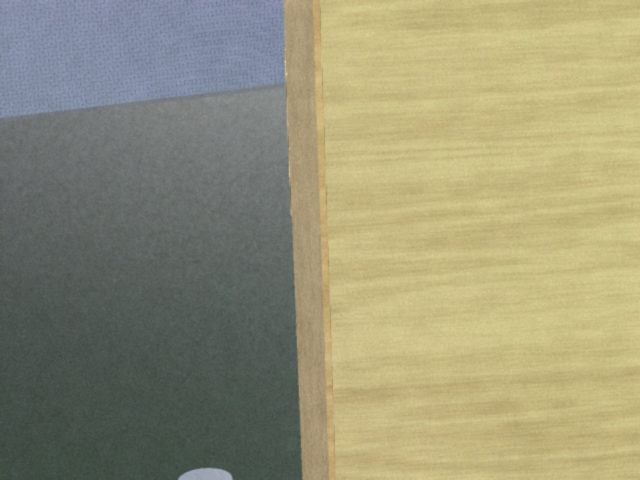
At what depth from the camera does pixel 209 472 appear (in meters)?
0.902

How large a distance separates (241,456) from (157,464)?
0.094 m

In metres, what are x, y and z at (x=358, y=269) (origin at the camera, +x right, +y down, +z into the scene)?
(0.023, 0.018, 0.963)

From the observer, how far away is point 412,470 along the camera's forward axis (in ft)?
3.295

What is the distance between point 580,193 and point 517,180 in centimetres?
4.0

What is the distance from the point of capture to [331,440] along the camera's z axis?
99.7 centimetres

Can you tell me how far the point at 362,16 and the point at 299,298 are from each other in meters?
0.293

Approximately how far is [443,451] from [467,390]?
0.139 ft

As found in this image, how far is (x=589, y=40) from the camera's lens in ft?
3.075

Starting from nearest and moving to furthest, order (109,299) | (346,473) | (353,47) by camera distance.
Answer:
(353,47)
(346,473)
(109,299)

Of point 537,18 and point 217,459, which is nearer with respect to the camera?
point 537,18

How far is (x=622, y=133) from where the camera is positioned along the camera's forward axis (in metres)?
0.956

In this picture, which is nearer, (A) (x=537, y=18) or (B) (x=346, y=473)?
(A) (x=537, y=18)

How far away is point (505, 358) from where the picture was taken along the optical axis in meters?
0.989

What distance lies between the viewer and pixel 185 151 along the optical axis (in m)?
1.607

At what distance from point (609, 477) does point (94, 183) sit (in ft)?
2.348

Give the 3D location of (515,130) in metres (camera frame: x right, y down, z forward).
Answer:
(0.114, -0.064, 0.948)

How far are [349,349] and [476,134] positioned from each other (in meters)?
0.151

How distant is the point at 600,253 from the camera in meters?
0.976

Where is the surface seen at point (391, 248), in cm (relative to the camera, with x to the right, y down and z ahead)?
(4.2, 0.5, 96.1)

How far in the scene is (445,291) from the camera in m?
0.973

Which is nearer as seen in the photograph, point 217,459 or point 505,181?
point 505,181

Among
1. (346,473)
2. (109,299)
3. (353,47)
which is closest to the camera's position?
(353,47)
